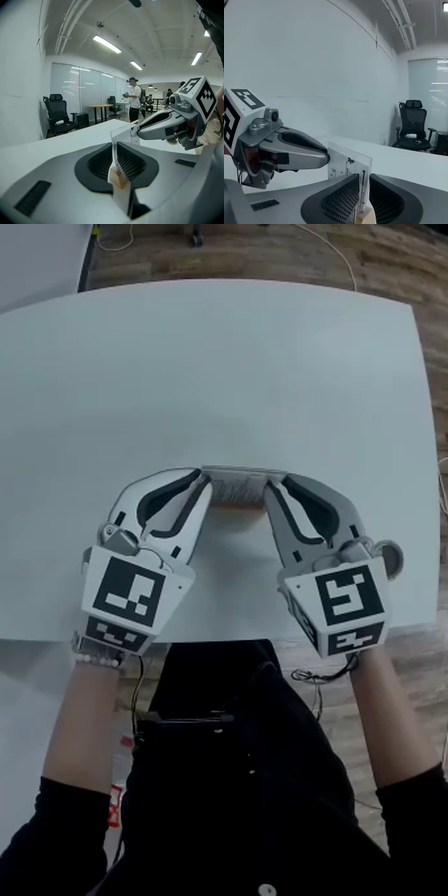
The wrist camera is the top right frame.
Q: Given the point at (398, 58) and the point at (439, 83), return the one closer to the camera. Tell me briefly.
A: It's the point at (439, 83).
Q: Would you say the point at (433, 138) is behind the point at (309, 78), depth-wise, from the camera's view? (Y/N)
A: Y
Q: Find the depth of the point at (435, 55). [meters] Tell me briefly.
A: I'd say 1.24 m.
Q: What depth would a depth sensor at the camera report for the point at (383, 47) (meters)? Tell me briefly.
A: 1.42 m from the camera.
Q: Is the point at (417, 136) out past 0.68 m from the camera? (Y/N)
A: Y
